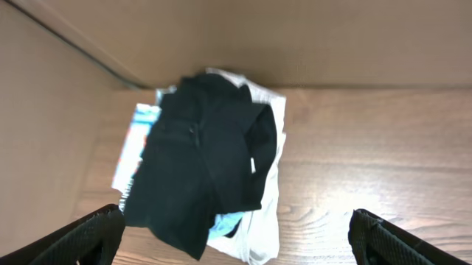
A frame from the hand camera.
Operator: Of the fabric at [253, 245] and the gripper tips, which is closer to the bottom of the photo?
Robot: The fabric at [253, 245] is nearer the bottom of the photo than the gripper tips.
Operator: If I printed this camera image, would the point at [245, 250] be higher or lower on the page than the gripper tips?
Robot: In the camera image, the point at [245, 250] appears lower than the gripper tips.
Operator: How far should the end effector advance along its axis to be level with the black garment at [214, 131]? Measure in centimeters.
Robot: It's 22.0 cm.
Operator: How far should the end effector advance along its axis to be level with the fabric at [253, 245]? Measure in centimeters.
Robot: It's 21.1 cm.
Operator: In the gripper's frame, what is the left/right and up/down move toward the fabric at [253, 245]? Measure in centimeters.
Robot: It's 2.9 cm right and 28.0 cm down.
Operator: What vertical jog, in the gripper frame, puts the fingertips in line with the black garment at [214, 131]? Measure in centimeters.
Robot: The gripper should go 6.8 cm down.
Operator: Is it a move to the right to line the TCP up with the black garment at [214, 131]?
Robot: no
